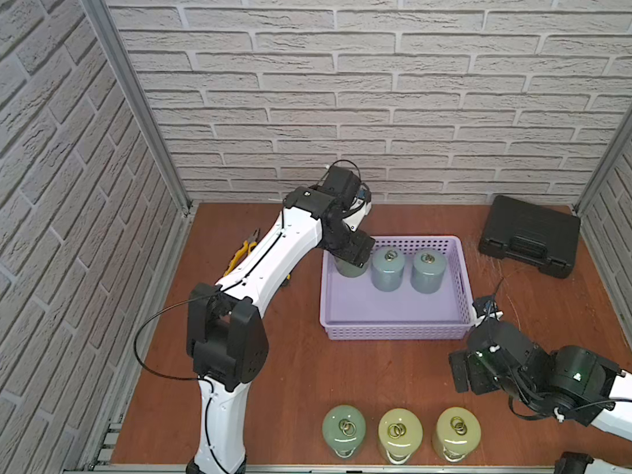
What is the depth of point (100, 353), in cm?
88.3
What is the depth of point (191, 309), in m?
0.529
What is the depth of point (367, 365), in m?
0.924
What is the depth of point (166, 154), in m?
1.112
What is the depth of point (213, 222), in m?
1.196
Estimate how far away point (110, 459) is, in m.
0.801
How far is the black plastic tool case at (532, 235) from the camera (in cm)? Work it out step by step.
Edge pixels: (488, 220), (577, 250)
Real span ≈ 24.2 cm
Apparent span = sqrt((577 - 488)^2 + (250 - 220)^2) = 94 px
Focal length ≈ 420 px
Depth = focal length * real span / apparent span = 420 * 24.2 / 94 = 108.1 cm
